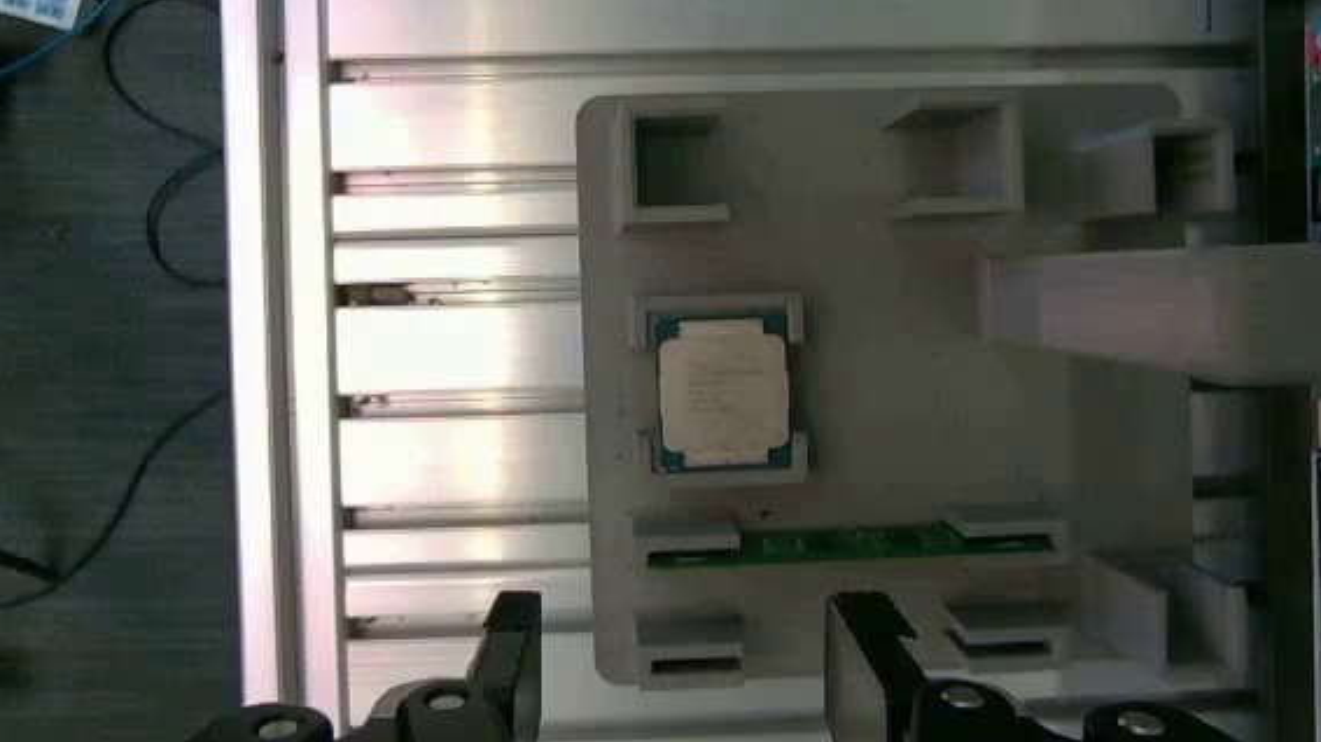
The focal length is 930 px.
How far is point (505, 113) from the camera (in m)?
0.330
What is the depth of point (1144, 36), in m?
0.336
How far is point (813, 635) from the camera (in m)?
0.328
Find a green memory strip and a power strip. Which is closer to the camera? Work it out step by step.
Green memory strip: pixel (925, 540), depth ≈ 31.6 cm
Power strip: pixel (50, 3), depth ≈ 113.1 cm
Depths: 31.6 < 113.1
Answer: green memory strip
